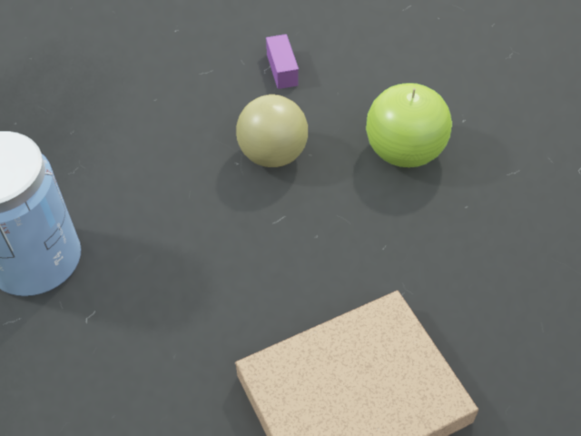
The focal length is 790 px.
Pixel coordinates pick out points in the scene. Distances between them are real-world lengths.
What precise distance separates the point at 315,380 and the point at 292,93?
0.33 m

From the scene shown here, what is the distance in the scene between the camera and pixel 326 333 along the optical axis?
2.015 feet

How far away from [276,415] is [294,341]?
62 mm

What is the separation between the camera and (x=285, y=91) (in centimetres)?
81.4

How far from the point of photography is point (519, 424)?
0.59 m

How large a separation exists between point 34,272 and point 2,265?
26 millimetres

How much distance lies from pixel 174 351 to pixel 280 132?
21.3cm

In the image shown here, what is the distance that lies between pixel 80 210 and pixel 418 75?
1.215 feet

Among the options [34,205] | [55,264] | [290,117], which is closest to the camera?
[34,205]

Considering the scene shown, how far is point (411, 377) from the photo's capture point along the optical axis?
1.939 feet

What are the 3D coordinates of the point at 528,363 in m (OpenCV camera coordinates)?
(0.189, 0.115, 0.624)

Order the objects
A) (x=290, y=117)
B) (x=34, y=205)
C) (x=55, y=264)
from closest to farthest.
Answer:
(x=34, y=205)
(x=55, y=264)
(x=290, y=117)

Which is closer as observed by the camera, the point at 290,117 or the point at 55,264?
the point at 55,264

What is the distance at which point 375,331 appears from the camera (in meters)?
0.61

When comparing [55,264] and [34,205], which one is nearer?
[34,205]

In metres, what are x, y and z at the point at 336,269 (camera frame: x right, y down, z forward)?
(0.040, 0.044, 0.680)

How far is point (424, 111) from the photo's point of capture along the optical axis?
69.7 centimetres

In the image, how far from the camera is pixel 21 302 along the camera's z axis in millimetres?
664

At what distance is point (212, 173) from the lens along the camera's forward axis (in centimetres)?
74.7

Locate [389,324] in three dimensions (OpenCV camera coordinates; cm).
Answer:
(7.8, 8.4, 61.8)

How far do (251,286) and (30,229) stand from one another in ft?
0.61

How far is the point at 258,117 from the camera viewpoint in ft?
2.31
